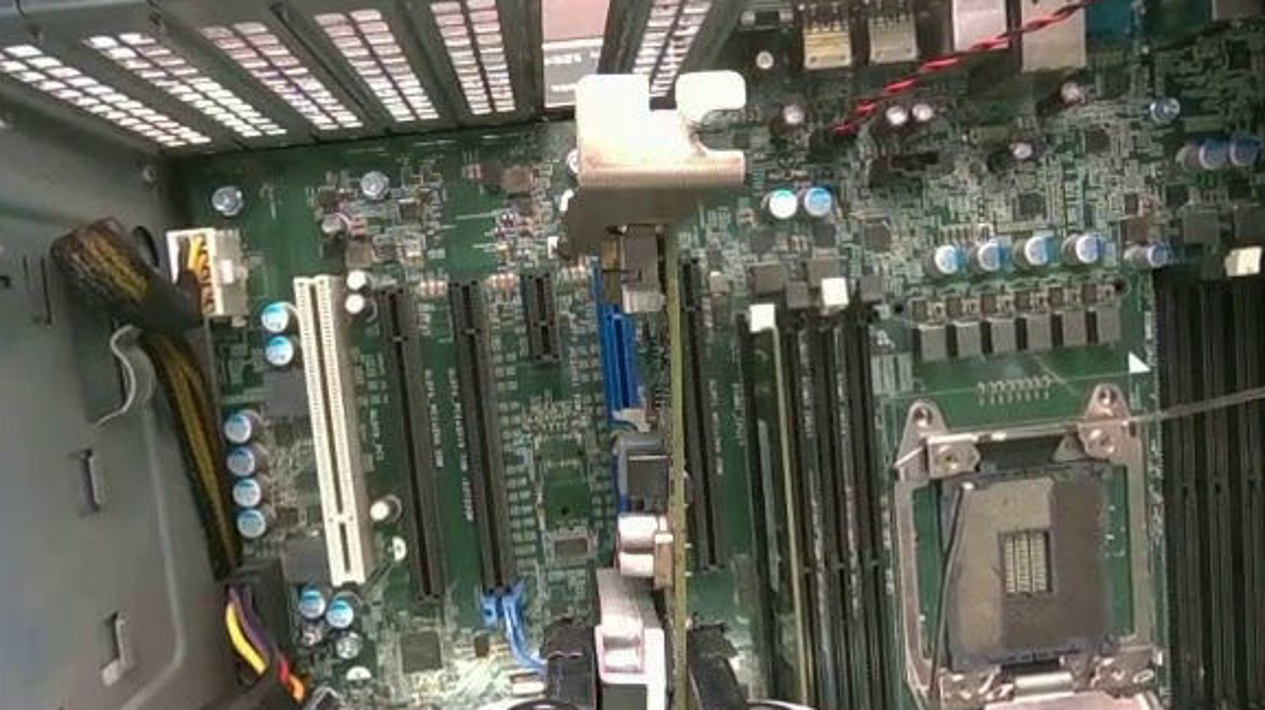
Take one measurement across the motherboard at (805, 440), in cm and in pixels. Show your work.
Real span ≈ 29.8 cm
Opposite edges: (229, 440), (1250, 440)
Span in pixels = 1250 − 229 = 1021 px
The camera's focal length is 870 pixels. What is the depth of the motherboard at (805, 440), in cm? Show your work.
Depth = focal length × real span ÷ span in pixels = 870 × 29.8 ÷ 1021 = 25.4 cm
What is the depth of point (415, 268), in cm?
24.6
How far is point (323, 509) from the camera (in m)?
0.237
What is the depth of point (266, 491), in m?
0.246
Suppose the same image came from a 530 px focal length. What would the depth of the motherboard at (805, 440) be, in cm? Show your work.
Depth = focal length × real span ÷ span in pixels = 530 × 29.8 ÷ 1021 = 15.5 cm
